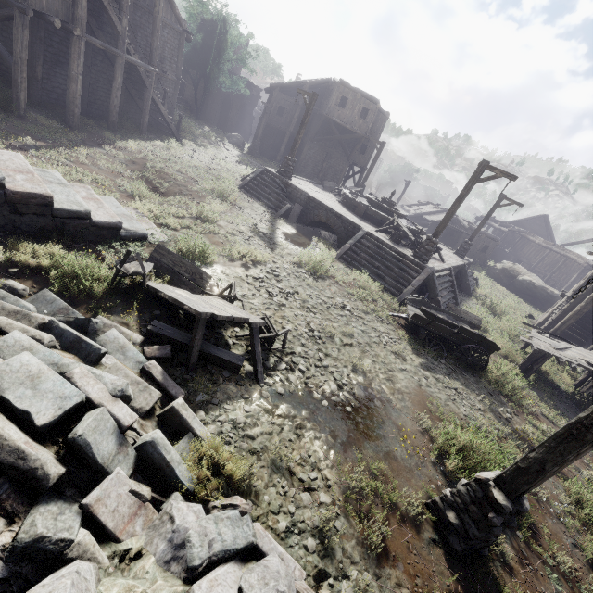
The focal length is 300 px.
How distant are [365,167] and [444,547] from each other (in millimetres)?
35040

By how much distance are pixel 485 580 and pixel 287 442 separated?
3482 mm

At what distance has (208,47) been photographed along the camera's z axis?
30344 millimetres

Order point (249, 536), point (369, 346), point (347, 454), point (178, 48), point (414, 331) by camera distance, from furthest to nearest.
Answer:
point (178, 48)
point (414, 331)
point (369, 346)
point (347, 454)
point (249, 536)

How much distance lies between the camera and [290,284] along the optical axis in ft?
32.6

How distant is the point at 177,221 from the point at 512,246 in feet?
145

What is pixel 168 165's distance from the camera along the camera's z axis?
15641 millimetres

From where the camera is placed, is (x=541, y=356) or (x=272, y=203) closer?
(x=541, y=356)

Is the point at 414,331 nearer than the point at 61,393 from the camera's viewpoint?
No

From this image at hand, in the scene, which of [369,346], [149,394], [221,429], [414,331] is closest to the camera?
[149,394]

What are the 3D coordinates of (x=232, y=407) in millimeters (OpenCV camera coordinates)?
(-1103, 1896, 5078)

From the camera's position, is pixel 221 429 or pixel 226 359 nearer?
pixel 221 429

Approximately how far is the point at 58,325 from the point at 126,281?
248 cm

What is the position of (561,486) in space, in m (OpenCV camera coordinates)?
(6.20, 4.47, 6.95)

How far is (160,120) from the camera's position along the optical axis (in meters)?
21.5

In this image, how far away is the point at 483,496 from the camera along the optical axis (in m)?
4.37

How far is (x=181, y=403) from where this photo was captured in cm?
429

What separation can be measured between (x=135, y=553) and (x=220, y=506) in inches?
36.7

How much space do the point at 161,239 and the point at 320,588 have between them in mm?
8578

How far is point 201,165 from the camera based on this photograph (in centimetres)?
1869

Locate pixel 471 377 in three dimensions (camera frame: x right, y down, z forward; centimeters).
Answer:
(574, 267, 975)

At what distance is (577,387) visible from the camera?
42.0ft

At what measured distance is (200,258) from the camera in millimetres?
8633
